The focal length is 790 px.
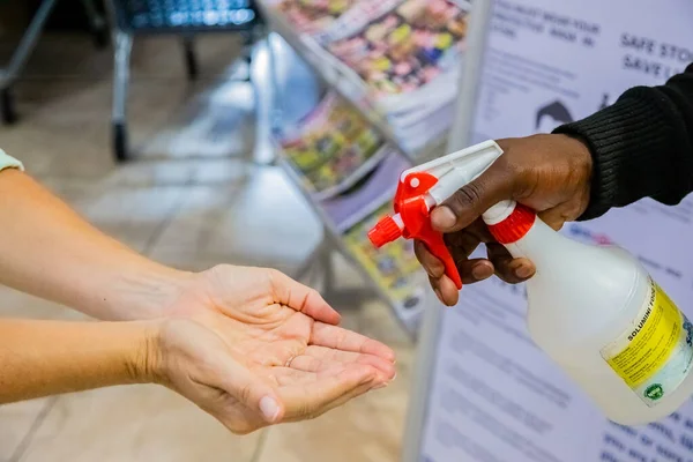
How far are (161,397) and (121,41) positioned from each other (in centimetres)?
135

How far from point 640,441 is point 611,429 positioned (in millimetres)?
43

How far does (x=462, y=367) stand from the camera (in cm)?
122

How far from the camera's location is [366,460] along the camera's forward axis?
1608 millimetres

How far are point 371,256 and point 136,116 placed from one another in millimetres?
1758

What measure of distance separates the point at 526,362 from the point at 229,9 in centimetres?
189

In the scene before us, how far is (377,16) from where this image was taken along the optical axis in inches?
55.3

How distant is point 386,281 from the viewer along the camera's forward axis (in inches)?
59.0

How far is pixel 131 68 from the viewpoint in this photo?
342 centimetres

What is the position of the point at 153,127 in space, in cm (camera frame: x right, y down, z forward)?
(-72, -38, 293)

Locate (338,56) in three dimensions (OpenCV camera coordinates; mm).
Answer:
(-13, -303, 1367)

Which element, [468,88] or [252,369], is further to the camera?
[468,88]

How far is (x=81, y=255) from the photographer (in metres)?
1.01

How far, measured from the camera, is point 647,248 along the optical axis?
931 millimetres

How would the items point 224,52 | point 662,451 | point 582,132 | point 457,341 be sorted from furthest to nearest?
point 224,52, point 457,341, point 662,451, point 582,132

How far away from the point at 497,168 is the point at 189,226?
1.77 meters

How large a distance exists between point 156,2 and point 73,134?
2.07 feet

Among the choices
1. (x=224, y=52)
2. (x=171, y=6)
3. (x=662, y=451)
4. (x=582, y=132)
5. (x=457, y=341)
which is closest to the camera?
(x=582, y=132)

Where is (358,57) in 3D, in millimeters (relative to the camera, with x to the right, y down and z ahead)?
(21, -298, 1352)

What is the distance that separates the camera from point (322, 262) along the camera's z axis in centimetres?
205

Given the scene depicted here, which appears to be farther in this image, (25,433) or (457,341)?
(25,433)

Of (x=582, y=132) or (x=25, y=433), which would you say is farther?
(x=25, y=433)

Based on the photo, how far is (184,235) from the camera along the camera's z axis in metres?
2.31
